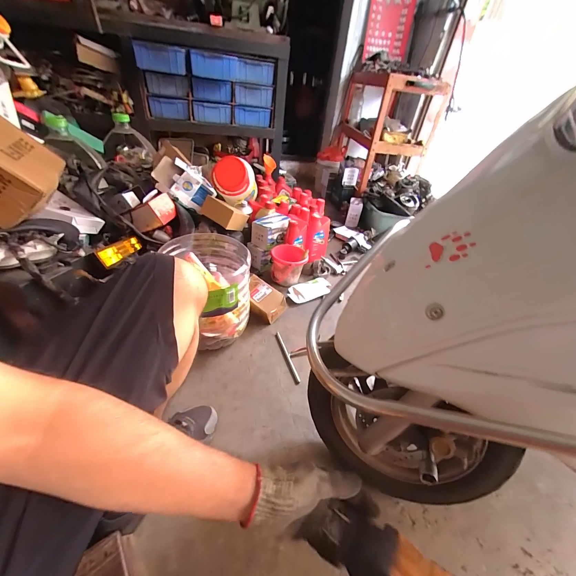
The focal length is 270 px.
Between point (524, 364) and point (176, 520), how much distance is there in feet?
2.044

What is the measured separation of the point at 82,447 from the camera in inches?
9.52

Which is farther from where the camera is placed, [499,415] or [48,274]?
[48,274]

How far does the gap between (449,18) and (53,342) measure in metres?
2.668

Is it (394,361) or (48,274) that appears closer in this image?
(394,361)

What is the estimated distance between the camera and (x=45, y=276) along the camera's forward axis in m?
0.685

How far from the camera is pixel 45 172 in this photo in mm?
775

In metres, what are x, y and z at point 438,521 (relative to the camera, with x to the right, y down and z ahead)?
(0.321, 0.497, 0.583)

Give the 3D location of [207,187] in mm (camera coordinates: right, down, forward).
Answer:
(-334, -417, 1143)

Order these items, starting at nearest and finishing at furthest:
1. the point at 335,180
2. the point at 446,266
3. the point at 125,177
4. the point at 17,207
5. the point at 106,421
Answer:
the point at 106,421
the point at 446,266
the point at 17,207
the point at 125,177
the point at 335,180

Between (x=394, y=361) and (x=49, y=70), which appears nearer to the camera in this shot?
(x=394, y=361)

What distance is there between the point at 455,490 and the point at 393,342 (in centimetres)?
41.8

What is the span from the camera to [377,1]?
193.5 cm

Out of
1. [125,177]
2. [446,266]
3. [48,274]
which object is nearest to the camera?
[446,266]

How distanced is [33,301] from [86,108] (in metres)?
1.242

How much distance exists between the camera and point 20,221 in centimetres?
66.7

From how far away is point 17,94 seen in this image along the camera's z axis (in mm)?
1036

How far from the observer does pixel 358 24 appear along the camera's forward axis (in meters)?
2.075

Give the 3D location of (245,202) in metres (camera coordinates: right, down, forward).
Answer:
(-0.196, -0.397, 1.272)

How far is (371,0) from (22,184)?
8.412ft

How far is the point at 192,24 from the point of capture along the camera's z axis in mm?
1195

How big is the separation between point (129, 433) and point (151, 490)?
0.059 metres

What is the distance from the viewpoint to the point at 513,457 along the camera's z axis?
0.456 meters
